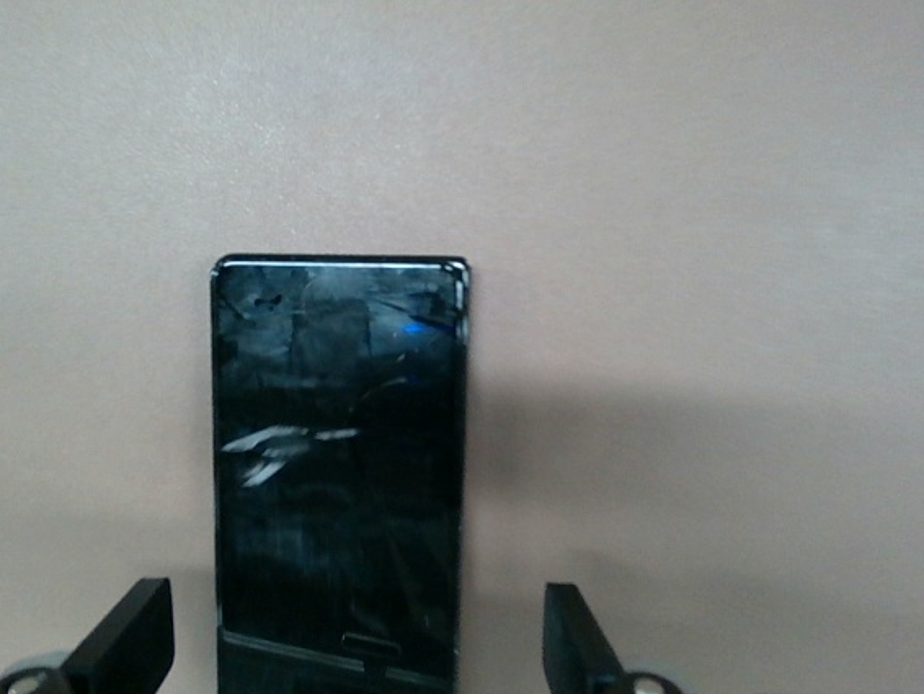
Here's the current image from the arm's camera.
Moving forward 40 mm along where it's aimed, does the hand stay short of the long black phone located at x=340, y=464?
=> No.
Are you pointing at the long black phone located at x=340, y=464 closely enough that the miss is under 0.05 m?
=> Yes.
